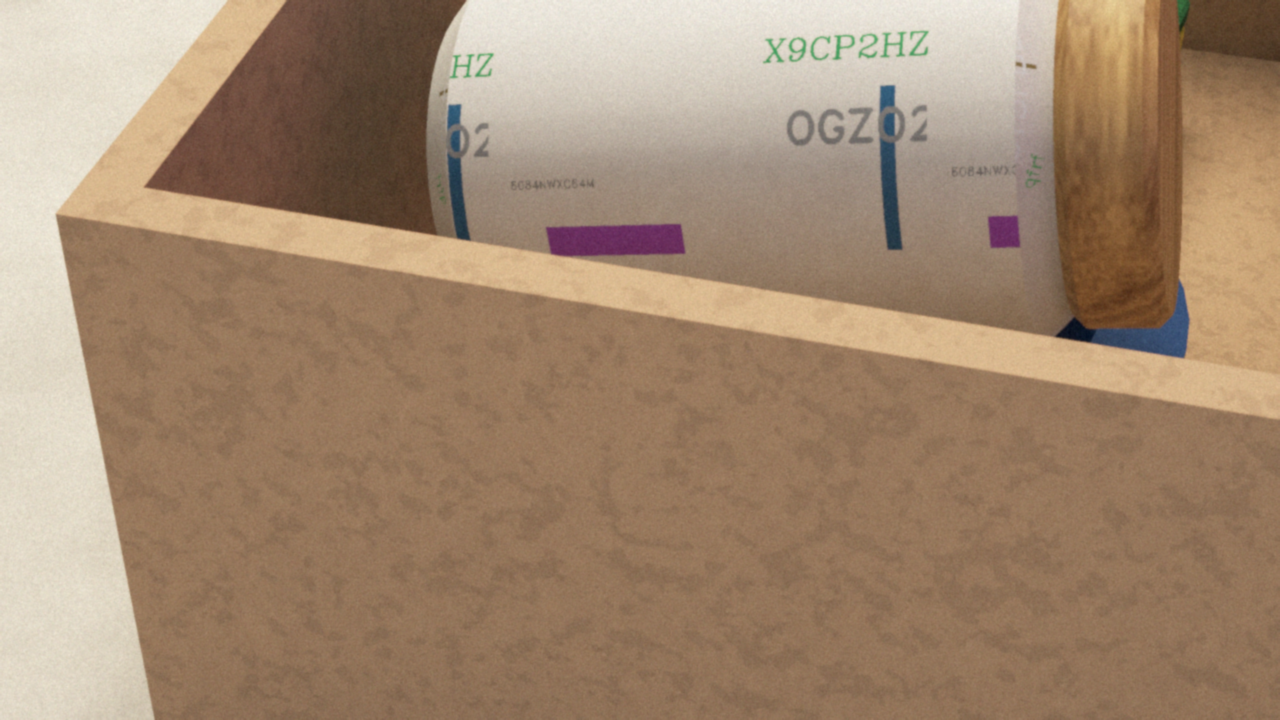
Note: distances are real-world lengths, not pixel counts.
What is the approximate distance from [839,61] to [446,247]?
73mm

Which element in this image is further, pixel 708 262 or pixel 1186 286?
pixel 1186 286

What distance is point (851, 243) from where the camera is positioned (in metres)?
0.320

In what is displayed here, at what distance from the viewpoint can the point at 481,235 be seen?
337 mm

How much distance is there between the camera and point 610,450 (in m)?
0.288

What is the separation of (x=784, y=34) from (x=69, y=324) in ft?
0.674

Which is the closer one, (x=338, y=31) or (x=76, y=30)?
(x=338, y=31)

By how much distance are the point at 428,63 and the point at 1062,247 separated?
146mm

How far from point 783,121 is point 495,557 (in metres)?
0.079

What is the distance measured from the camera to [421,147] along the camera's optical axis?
414 millimetres

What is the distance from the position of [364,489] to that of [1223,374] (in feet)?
0.399

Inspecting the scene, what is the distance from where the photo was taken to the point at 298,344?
29.0 cm

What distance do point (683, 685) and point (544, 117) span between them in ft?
0.298

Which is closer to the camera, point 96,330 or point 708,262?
point 96,330

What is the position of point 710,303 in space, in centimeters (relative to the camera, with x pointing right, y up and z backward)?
(0.9, 0.7, -27.3)

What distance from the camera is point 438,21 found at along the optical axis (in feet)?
1.349

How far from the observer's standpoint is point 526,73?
1.091 ft

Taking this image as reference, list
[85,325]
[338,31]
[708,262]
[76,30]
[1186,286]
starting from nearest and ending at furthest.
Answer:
1. [85,325]
2. [708,262]
3. [338,31]
4. [1186,286]
5. [76,30]

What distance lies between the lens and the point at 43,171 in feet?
1.654

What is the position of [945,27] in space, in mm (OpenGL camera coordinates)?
(46, 50, -314)

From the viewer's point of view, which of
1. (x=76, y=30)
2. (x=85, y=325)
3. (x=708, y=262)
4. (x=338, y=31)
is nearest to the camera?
(x=85, y=325)

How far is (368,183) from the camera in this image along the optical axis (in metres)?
0.386

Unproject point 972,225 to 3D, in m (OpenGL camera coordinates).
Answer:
(0.049, 0.020, -0.313)
